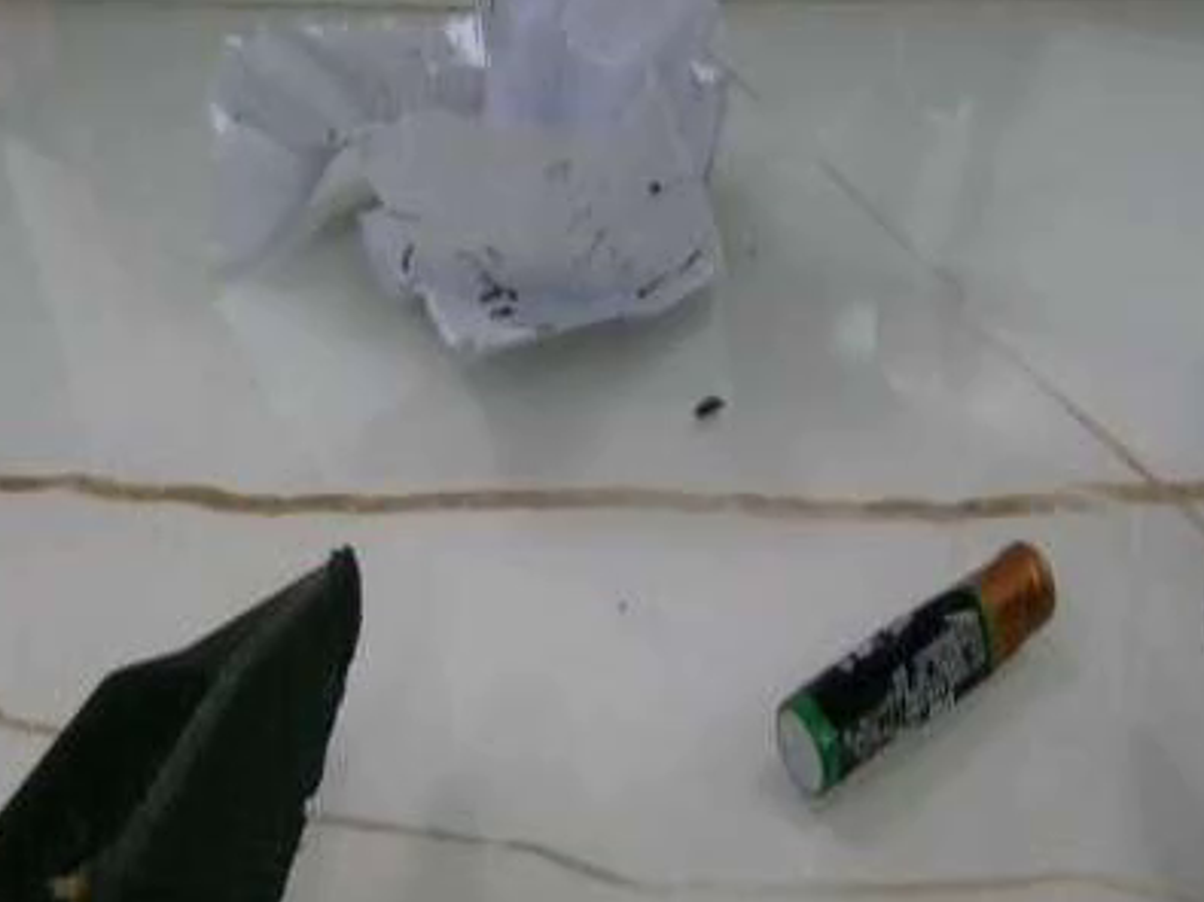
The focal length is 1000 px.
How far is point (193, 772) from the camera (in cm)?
8.4
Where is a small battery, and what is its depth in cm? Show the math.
Location: (912, 668)
Edges: (781, 760), (1050, 576)
Size in pixels = sqrt((1050 - 781)^2 + (760 - 576)^2) = 326 px
Physical size: about 4.6 cm
Depth = focal length * physical size / size in pixels = 1000 * 4.6 / 326 = 14.1 cm
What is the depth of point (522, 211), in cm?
18.2
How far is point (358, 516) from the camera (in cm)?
18.1
